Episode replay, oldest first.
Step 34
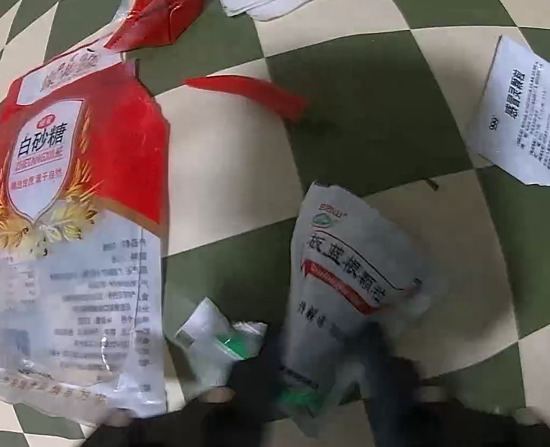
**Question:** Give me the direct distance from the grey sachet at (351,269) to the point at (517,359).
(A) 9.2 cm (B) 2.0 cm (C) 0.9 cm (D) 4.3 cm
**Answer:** A

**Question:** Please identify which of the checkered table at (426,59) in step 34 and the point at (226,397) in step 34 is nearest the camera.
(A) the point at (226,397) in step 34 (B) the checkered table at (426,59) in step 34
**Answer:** A

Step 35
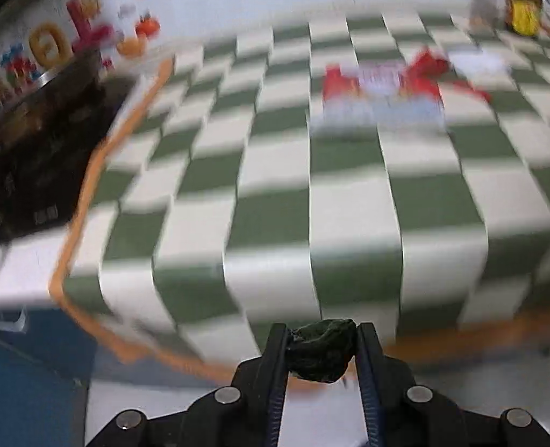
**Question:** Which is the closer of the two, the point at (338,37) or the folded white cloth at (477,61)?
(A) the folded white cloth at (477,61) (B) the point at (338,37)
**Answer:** A

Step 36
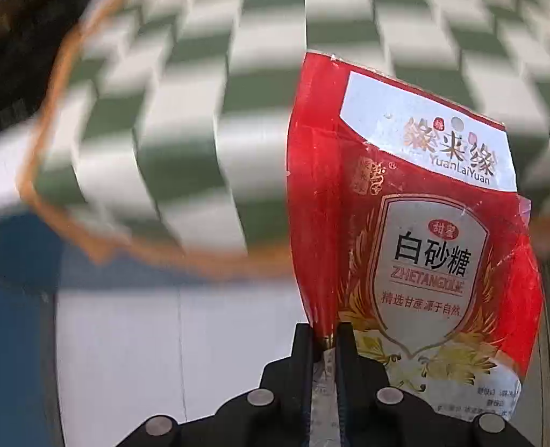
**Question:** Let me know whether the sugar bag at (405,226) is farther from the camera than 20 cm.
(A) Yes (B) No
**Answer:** B

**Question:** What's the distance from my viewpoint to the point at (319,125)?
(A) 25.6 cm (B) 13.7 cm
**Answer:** B

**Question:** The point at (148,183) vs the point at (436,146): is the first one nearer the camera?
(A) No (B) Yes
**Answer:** A

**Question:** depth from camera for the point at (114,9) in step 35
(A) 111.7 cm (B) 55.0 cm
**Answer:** B

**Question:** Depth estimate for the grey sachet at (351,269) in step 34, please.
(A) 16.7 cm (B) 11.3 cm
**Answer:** B

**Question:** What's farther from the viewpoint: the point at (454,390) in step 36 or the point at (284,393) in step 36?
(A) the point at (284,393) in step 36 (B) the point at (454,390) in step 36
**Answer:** B

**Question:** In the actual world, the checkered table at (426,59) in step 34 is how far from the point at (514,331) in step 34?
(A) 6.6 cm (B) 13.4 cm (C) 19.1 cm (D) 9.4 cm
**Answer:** B

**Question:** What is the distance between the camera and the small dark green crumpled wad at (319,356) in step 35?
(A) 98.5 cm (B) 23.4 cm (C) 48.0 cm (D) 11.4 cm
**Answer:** D

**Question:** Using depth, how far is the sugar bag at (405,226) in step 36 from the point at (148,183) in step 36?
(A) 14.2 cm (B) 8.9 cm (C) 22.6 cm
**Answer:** C

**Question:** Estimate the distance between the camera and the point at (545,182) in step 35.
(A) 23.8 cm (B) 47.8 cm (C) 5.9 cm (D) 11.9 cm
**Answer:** A

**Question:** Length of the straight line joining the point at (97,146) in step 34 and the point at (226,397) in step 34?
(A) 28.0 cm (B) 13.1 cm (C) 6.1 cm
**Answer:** B

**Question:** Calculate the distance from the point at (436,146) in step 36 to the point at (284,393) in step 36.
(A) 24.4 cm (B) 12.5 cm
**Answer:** B

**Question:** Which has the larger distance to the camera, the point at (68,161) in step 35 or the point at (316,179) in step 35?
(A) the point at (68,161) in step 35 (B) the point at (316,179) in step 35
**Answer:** A

